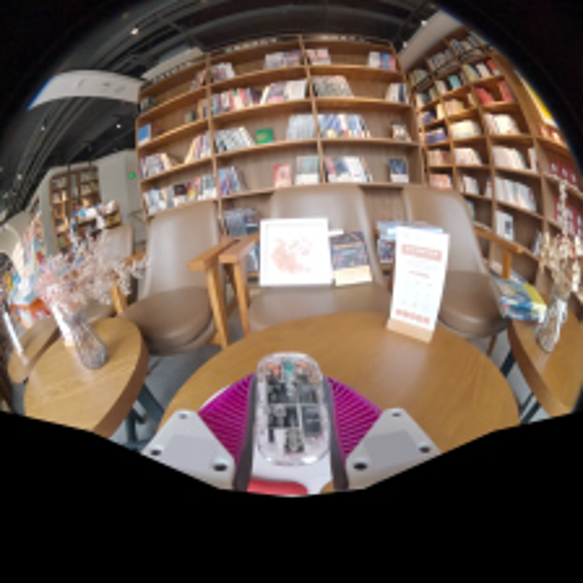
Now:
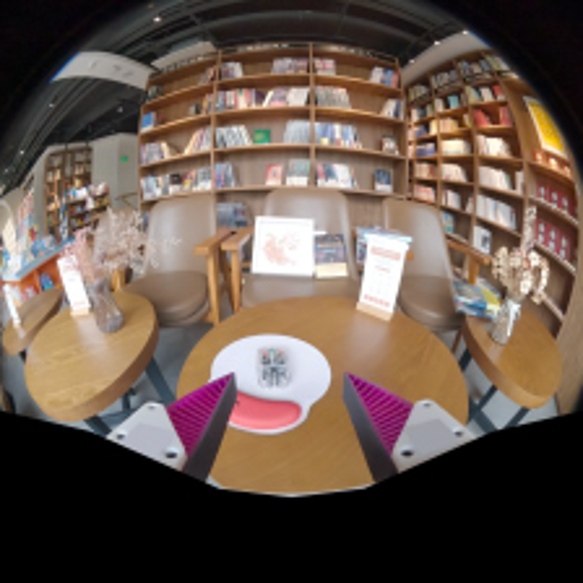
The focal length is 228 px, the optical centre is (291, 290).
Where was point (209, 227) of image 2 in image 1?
[211, 238]
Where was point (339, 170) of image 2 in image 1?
[351, 163]
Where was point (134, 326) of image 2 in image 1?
[118, 361]
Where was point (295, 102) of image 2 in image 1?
[294, 96]
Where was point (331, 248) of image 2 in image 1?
[350, 249]
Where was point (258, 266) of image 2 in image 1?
[268, 277]
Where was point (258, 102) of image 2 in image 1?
[256, 101]
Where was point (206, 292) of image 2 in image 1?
[210, 312]
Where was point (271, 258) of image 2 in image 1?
[282, 267]
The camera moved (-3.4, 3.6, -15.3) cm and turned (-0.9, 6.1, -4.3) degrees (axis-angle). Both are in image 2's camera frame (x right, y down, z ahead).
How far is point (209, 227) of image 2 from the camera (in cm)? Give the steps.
Same point in image 1: (211, 238)
Lens distortion: too large to triangulate
Estimated depth ≈ 116.5 cm
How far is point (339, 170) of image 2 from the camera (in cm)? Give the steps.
Same point in image 1: (351, 163)
Lens distortion: too large to triangulate
Estimated depth ≈ 178.2 cm
